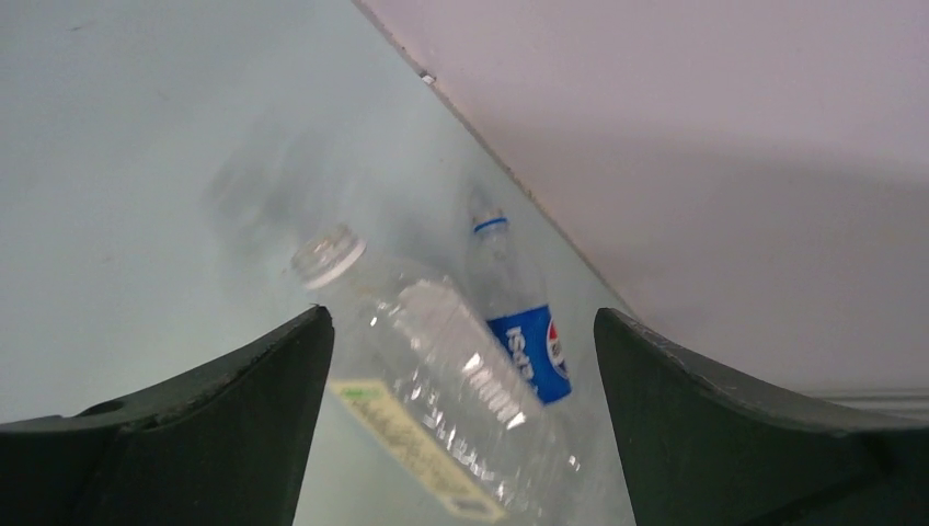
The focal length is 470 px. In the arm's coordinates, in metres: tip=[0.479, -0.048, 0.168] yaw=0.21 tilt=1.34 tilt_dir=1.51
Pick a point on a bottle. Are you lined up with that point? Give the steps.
Bottle: pixel (427, 382)
Spot straight below the gripper: (235, 364)
Gap right in the image ≈ 0.079 m
Gap up in the image ≈ -0.009 m
Image right, in the arm's axes = (cos(yaw), sin(yaw)) = (cos(0.21), sin(0.21)) = (0.978, 0.208)
Image up, in the arm's axes = (-sin(yaw), cos(yaw)) = (-0.208, 0.978)
Move = gap right × image right + gap up × image up = 0.079 × (0.978, 0.208) + (-0.009) × (-0.208, 0.978) = (0.079, 0.008) m
New position = tip + move = (0.479, -0.048) + (0.079, 0.008) = (0.558, -0.040) m
Distance to move = √(0.079² + 0.008²) = 0.079 m
Lined up (within 0.02 m)? 0.079 ≥ 0.02, so no
